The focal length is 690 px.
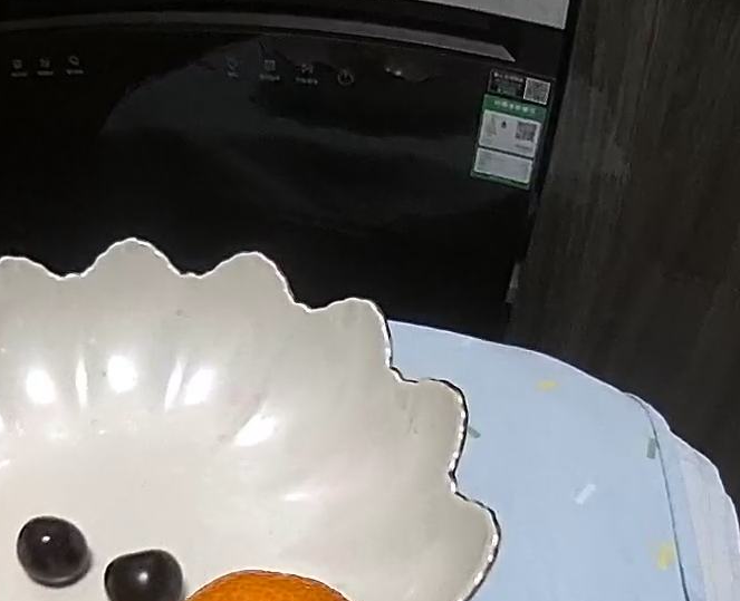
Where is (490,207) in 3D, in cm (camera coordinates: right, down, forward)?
(9.1, -7.3, 51.7)

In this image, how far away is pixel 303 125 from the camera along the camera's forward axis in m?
0.51

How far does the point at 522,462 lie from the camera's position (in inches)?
12.61

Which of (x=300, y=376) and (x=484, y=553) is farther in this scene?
(x=300, y=376)

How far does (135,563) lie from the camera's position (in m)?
0.22

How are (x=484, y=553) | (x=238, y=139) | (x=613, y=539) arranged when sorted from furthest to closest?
(x=238, y=139), (x=613, y=539), (x=484, y=553)

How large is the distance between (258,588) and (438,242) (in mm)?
450

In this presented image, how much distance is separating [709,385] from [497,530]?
435mm

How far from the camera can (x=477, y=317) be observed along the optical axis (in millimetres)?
569

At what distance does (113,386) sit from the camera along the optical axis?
0.31 meters

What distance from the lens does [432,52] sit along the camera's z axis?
462 millimetres

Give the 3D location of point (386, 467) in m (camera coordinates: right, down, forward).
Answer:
(0.007, 0.064, 0.261)

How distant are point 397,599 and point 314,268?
1.265 feet

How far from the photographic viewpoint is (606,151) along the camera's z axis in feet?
1.56

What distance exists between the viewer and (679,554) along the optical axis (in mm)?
280

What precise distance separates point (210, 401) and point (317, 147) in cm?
26.7

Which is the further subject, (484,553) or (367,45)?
(367,45)

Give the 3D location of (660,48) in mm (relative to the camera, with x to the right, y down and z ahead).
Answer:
(200, -185, 426)

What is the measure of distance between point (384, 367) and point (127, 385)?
124mm

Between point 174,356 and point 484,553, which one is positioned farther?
point 174,356

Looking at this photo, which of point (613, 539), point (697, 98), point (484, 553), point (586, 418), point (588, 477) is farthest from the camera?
point (697, 98)

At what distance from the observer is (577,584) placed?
0.26 m

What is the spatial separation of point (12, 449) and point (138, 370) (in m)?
0.07
